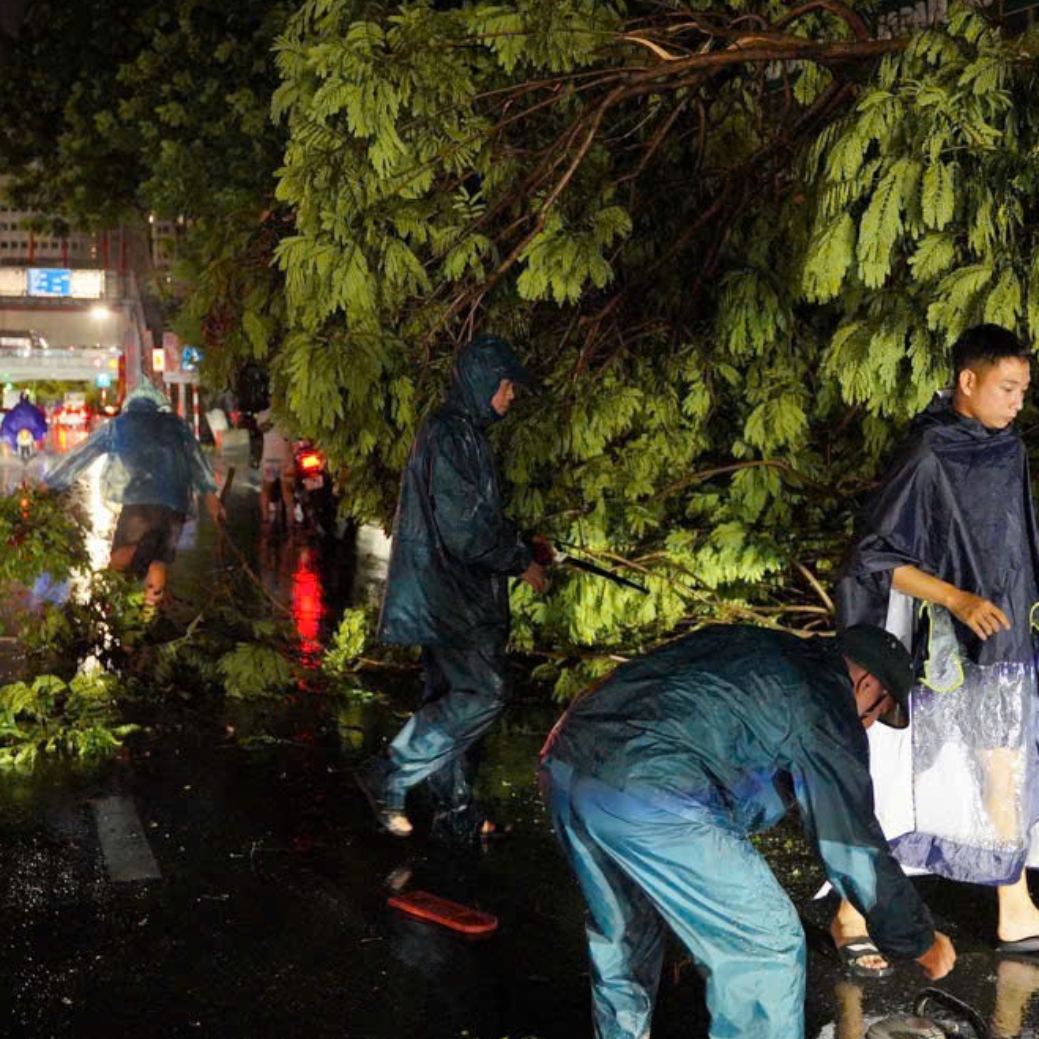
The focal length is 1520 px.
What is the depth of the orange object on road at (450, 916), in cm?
511.3
